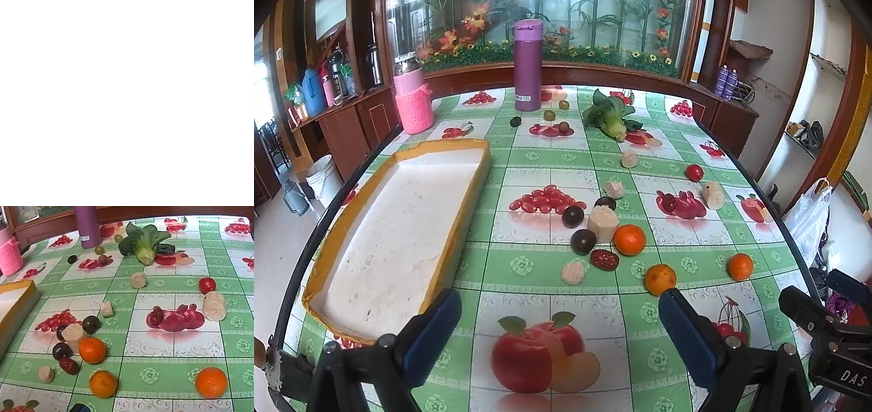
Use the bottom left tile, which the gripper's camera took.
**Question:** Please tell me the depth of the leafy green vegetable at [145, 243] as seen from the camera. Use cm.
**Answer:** 46.3 centimeters.

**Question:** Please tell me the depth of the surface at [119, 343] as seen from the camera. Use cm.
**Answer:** 29.9 centimeters.

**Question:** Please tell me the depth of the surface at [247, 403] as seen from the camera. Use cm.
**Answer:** 19.0 centimeters.

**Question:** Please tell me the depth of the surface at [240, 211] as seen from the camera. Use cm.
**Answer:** 109.5 centimeters.

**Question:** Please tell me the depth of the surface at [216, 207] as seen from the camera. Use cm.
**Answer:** 112.1 centimeters.

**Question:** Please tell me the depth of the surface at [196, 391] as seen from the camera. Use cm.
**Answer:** 21.9 centimeters.

